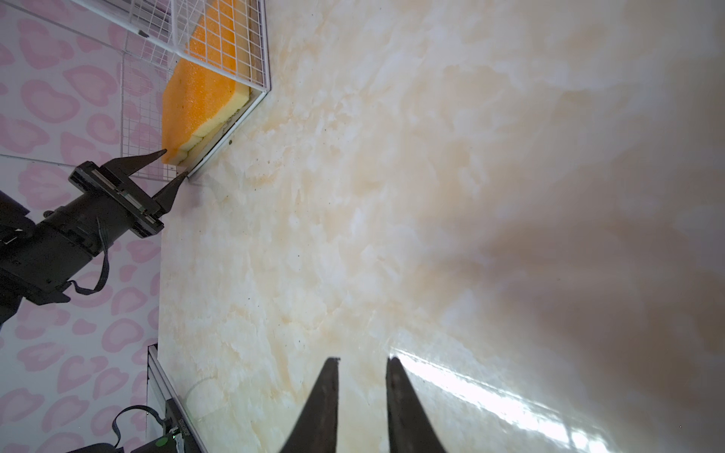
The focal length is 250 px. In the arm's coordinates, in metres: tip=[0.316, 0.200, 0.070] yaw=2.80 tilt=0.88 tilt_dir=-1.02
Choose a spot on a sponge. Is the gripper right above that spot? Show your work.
Sponge: at (202, 96)
Spot straight below the gripper: (433, 329)
Offset right in the picture ~ -0.263 m
Offset up in the picture ~ 0.200 m
Picture right, in the arm's axes = (cos(yaw), sin(yaw)) = (cos(2.80), sin(2.80)) = (-0.942, 0.335)
Picture up, in the arm's axes = (-sin(yaw), cos(yaw)) = (-0.335, -0.942)
Move = offset right * picture right + offset up * picture up = -0.263 * (-0.942, 0.335) + 0.200 * (-0.335, -0.942) = (0.181, -0.277) m
New position = tip + move = (0.316, 0.200) + (0.181, -0.277) = (0.497, -0.077) m
Distance to move = sqrt(0.181**2 + (-0.277)**2) = 0.331 m
Lined up (within 0.02 m)? 0.331 >= 0.02, so no
